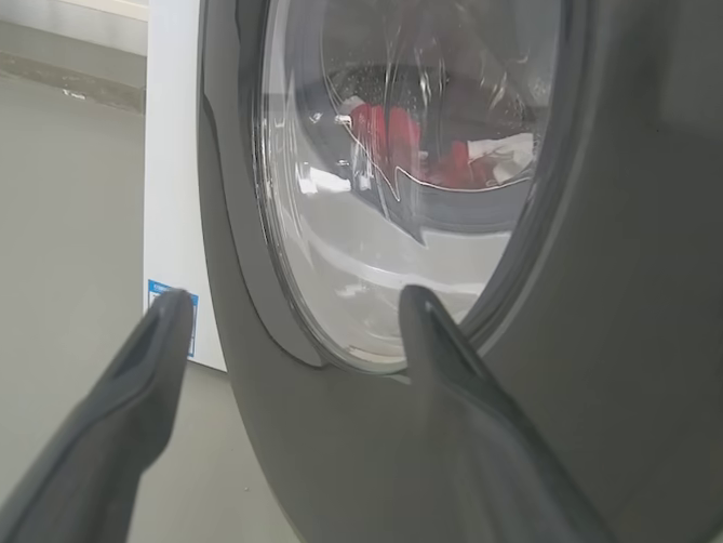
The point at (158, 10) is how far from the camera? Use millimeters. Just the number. 415
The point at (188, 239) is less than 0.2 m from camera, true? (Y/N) N.
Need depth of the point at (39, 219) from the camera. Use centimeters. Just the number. 85.0
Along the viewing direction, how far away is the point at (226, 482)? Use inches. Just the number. 23.6
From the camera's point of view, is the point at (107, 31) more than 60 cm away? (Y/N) Y.
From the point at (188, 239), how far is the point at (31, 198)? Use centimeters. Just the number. 53.1
